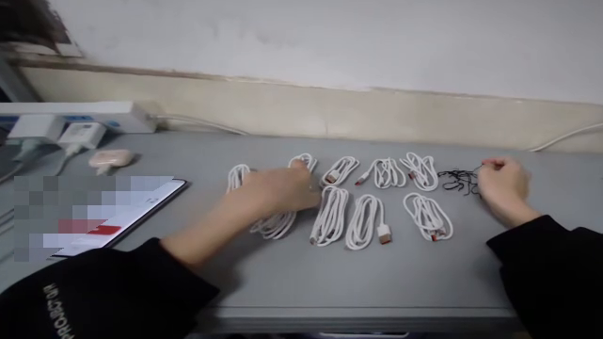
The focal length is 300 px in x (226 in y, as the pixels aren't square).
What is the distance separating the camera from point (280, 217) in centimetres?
34.9

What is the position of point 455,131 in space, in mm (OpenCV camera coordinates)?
(289, -97, 507)

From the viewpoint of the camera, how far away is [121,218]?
38.8cm

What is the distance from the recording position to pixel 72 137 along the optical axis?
56.3 cm

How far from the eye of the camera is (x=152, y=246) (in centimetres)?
28.5

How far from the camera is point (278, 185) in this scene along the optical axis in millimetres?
305

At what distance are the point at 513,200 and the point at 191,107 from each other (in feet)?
1.779

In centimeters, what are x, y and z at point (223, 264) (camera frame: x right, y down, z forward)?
(-6.0, 10.5, 28.0)

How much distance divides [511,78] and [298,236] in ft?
1.541

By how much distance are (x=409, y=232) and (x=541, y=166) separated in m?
0.364

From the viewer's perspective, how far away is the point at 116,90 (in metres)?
0.598

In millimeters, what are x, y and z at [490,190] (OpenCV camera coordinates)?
(218, 33, 302)

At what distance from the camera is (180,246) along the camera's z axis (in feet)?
0.886

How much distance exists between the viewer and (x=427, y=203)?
1.149 feet

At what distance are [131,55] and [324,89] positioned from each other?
299 millimetres

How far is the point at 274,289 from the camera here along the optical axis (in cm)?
28.0
